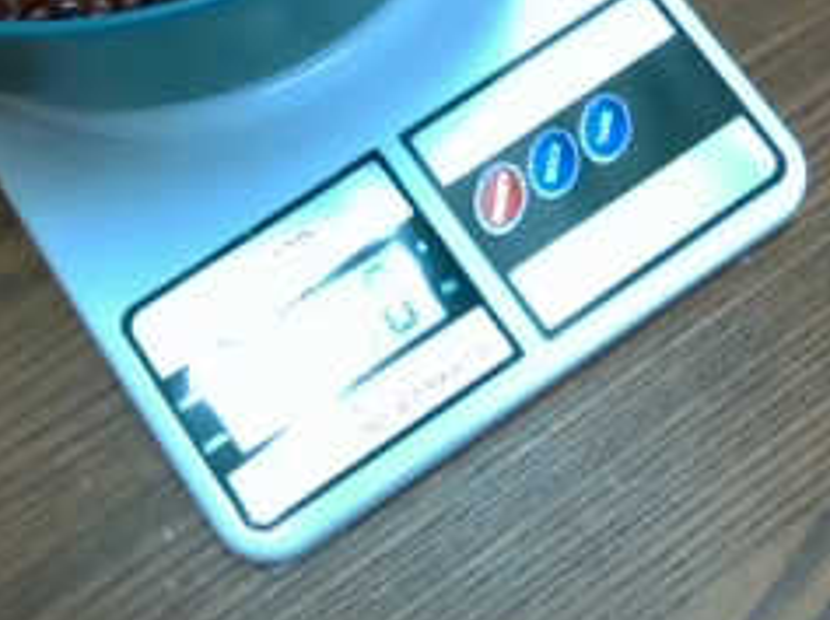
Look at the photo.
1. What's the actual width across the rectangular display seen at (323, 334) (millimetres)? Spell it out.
Sixty-seven millimetres
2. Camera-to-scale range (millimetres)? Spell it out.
Two hundred forty-eight millimetres
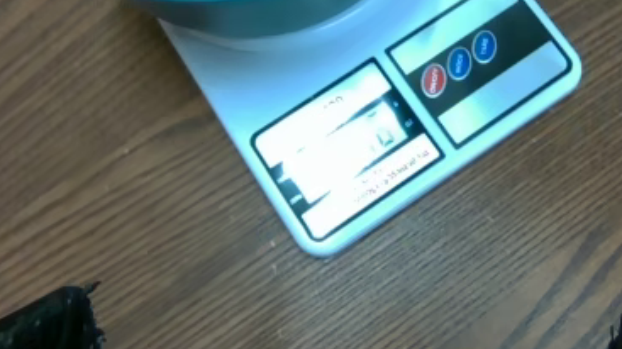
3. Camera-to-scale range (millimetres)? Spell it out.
Two hundred forty-nine millimetres
